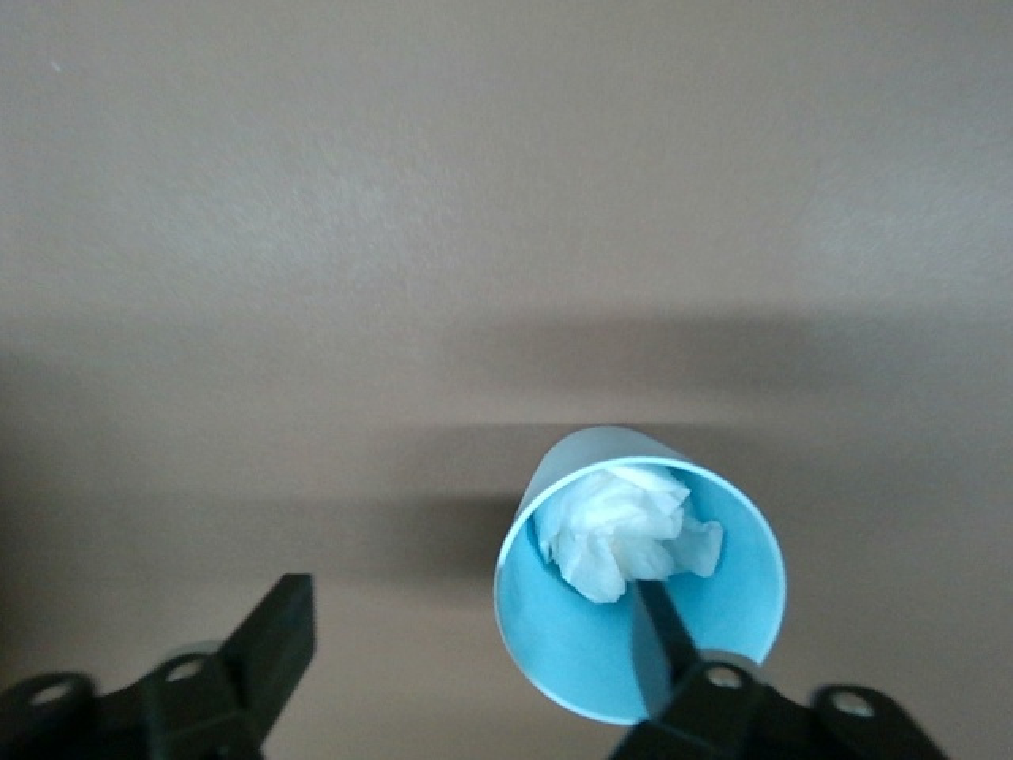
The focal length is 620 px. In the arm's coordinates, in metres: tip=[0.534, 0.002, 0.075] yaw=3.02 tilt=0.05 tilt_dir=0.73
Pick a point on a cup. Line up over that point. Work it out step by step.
Cup: pixel (567, 642)
Going straight down, the gripper lands at: (492, 515)
Error right in the picture ≈ 0.026 m
Error up in the picture ≈ -0.024 m
Picture right, in the arm's axes = (cos(yaw), sin(yaw)) = (cos(3.02), sin(3.02)) = (-0.993, 0.121)
Picture up, in the arm's axes = (-sin(yaw), cos(yaw)) = (-0.121, -0.993)
Move = error right * picture right + error up * picture up = 0.026 * (-0.993, 0.121) + (-0.024) * (-0.121, -0.993) = (-0.023, 0.027) m
Target = tip + move = (0.534, 0.002) + (-0.023, 0.027) = (0.511, 0.029) m
Length of the move = sqrt((-0.023)^2 + 0.027^2) = 0.035 m
Already lined up (within 0.02 m)? 0.035 >= 0.02, so no
